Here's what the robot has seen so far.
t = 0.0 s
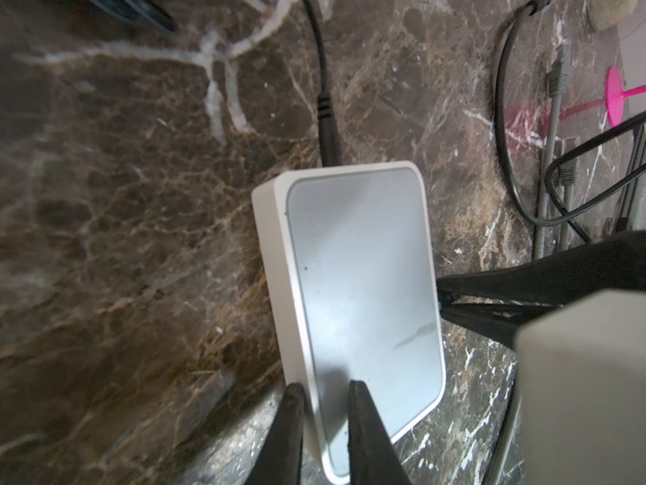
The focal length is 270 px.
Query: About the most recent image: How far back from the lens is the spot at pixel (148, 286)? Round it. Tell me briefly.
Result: Around 0.08 meters.
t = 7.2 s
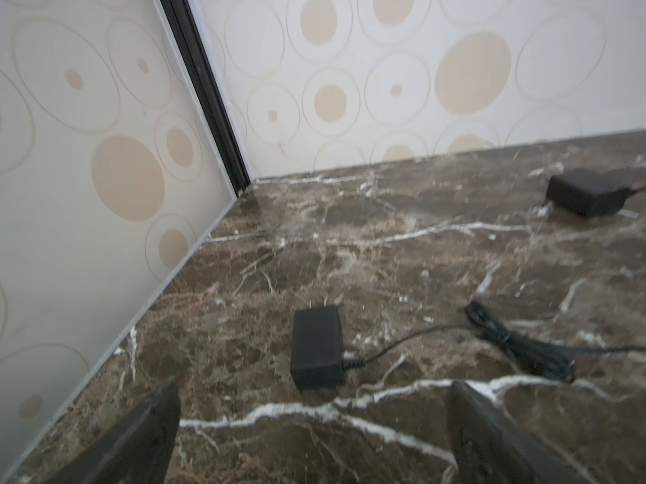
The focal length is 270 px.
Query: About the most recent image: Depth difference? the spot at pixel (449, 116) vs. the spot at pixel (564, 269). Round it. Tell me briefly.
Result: 0.23 meters, approximately.
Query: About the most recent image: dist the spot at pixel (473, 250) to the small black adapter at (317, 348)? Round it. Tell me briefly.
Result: My estimate is 0.18 meters.
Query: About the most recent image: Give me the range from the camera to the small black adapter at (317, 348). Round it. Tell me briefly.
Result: Close to 0.19 meters.
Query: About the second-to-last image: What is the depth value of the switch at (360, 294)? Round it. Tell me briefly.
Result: The camera is 0.10 meters from the switch at (360, 294).
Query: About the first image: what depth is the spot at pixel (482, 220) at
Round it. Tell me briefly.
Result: It's about 0.18 meters away.
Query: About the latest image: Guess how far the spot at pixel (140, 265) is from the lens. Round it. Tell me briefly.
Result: About 0.36 meters from the camera.
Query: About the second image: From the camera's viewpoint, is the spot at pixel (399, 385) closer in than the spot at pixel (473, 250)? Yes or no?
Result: yes
